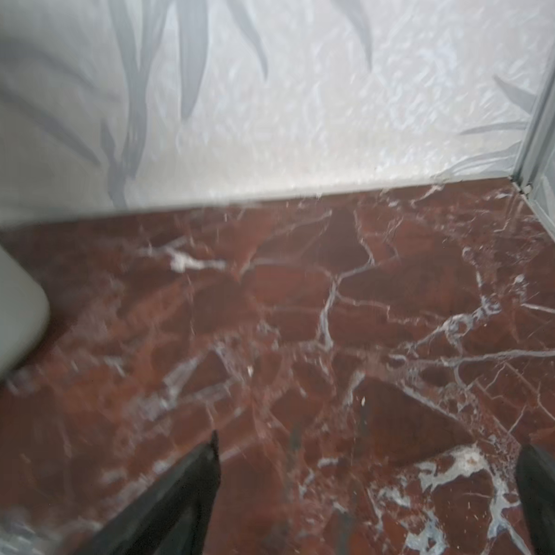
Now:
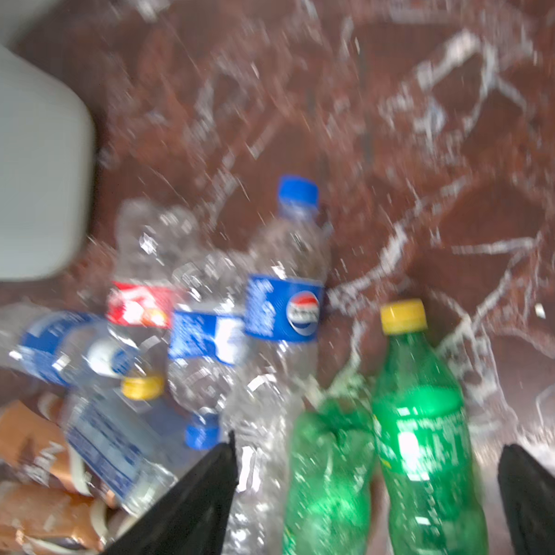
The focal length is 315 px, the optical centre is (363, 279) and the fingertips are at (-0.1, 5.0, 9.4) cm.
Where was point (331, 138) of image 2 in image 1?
[301, 503]
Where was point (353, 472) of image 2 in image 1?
out of view
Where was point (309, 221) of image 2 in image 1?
out of view
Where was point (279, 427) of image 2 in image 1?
out of view
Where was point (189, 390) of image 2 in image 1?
out of view
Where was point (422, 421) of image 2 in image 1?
out of view
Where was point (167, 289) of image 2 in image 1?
out of view
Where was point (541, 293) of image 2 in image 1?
out of view
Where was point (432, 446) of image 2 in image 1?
out of view
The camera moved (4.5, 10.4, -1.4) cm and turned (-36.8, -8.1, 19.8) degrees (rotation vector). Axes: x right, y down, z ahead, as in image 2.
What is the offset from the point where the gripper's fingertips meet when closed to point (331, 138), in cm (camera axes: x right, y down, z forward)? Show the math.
In image 1: (301, 503)
Lens distortion: small, but non-square pixels can throw off triangulation
Estimated depth: about 27.4 cm
Right of the camera: about -2.8 cm
Down from the camera: about -11.5 cm
From the fingertips = (right, down, depth) - fingertips = (-2.8, -11.5, 27.4) - (-0.1, 5.0, 9.4) = (-2.7, -16.5, 18.0) cm
Would the fingertips close on that exact spot? no
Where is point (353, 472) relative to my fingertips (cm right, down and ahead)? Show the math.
In image 1: out of view, so can't triangulate
Estimated depth: about 20.8 cm
Right of the camera: about -0.7 cm
Down from the camera: about 12.0 cm
From the fingertips = (right, down, depth) - fingertips = (-0.7, 12.0, 20.8) - (-0.1, 5.0, 9.4) = (-0.6, 7.0, 11.4) cm
Would the fingertips close on that exact spot? no
